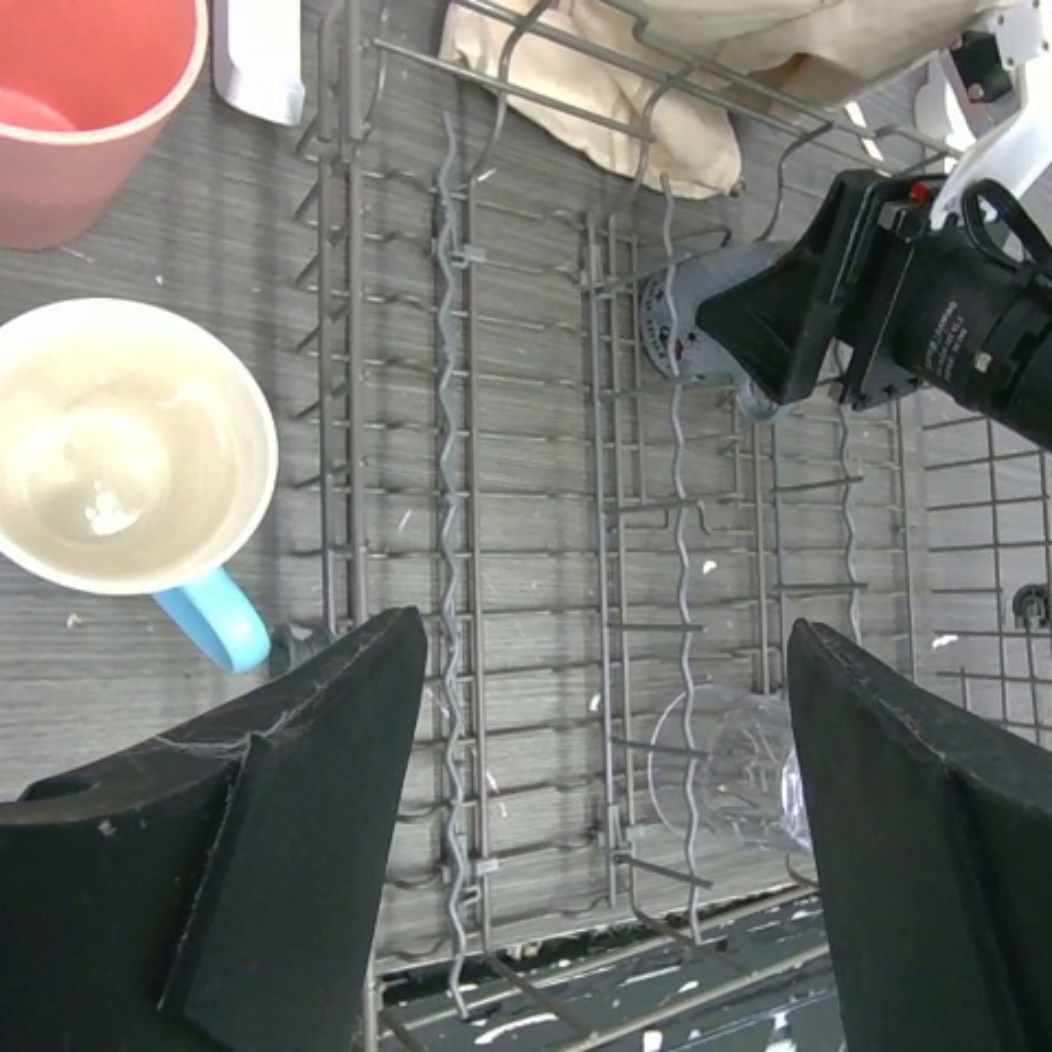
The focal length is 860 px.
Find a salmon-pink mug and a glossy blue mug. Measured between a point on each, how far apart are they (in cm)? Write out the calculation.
Salmon-pink mug: pixel (42, 97), depth: about 31.0 cm
Glossy blue mug: pixel (112, 450), depth: about 31.3 cm
Offset in the image plane: about 13.1 cm
Depth offset = 31.3 - 31.0 = 0.3 cm
Total distance = sqrt(offset in the image plane^2 + depth offset^2) = sqrt(13.1^2 + 0.3^2) = 13.1 cm
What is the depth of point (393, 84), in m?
0.40
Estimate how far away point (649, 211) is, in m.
0.48
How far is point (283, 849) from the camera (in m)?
0.09
